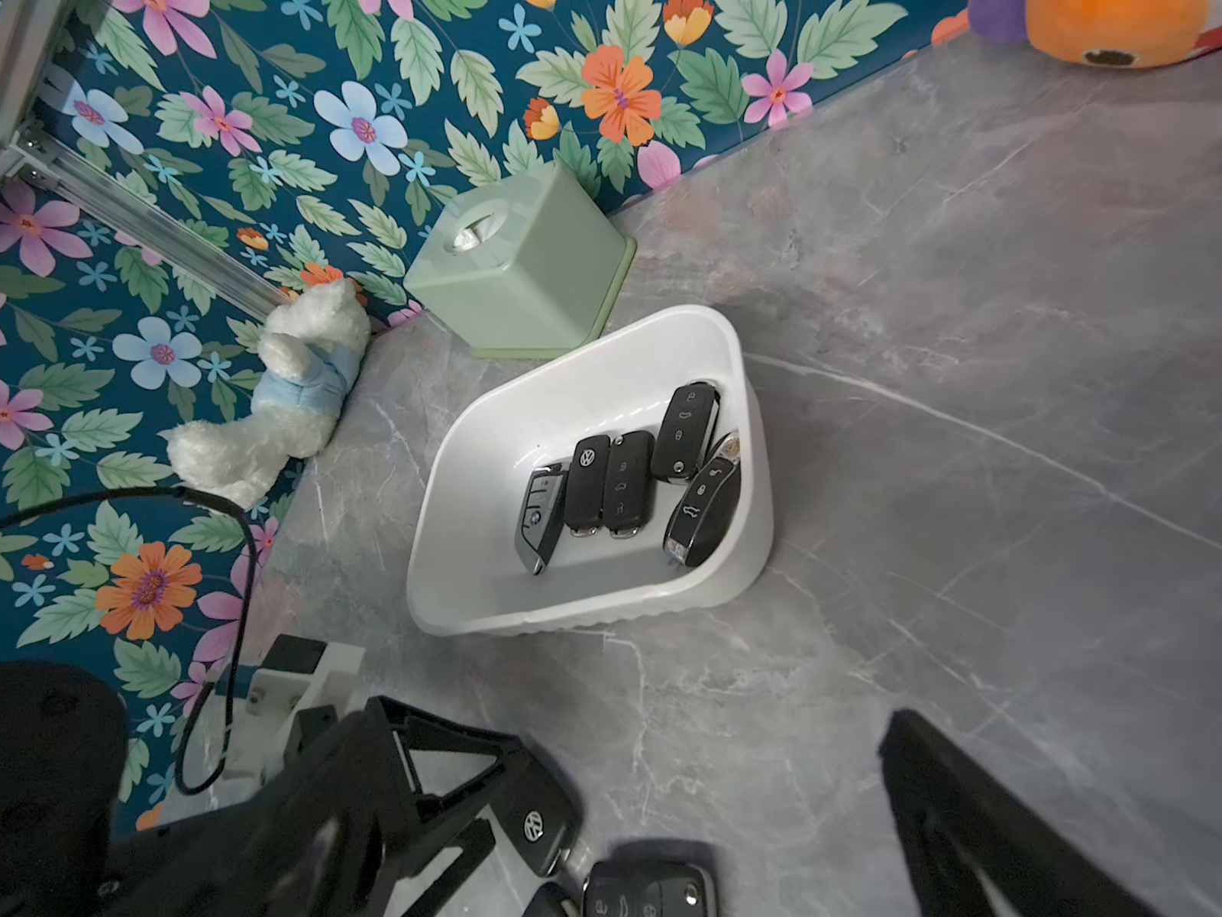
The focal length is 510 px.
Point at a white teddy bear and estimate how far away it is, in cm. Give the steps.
Position in the image: (229, 460)
Opposite edges: (198, 488), (362, 308)
Size in the image = √((362 - 198)² + (488 - 308)²) = 244 px
Real size ≈ 28.0 cm
Distance from the camera = focal length × real size / size in the image = 510 × 28.0 / 244 = 58.5 cm
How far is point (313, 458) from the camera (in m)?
0.690
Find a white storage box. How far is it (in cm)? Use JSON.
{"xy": [601, 390], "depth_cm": 36.2}
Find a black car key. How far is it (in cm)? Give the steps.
Position in the image: (687, 425)
Opposite edges: (670, 480), (702, 381)
Size in the image = √((702 - 670)² + (480 - 381)²) = 104 px
Real size ≈ 6.5 cm
Distance from the camera = focal length × real size / size in the image = 510 × 6.5 / 104 = 31.9 cm
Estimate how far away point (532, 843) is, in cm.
26.4
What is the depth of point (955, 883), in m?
0.078
